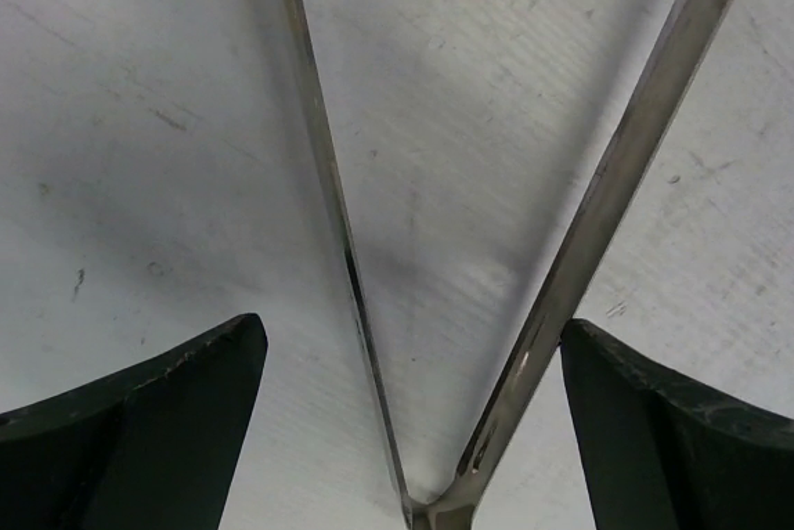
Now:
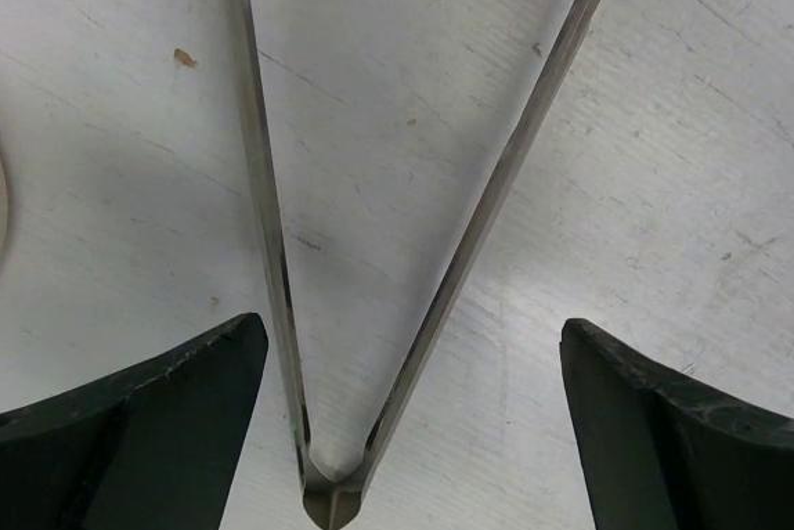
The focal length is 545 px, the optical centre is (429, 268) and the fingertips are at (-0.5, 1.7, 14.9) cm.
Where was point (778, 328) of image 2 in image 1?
[718, 267]
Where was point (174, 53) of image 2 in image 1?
out of view
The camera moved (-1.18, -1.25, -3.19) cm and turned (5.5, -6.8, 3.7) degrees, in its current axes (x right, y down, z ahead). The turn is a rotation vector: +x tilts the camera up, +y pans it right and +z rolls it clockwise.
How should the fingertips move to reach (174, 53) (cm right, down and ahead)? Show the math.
Match in image 1: out of view, so can't triangulate
Depth ≈ 16.3 cm
Right of the camera = (x - centre x) · depth / focal length = (174 - 429) · 16.3 / 545 = -7.6 cm
Down from the camera = (y - centre y) · depth / focal length = (53 - 268) · 16.3 / 545 = -6.4 cm
From the fingertips = (right, down, depth) - fingertips = (-7.6, -6.4, 16.3) - (-0.5, 1.7, 14.9) = (-7.1, -8.1, 1.4) cm
If I closed now, would that point be between the fingertips? no
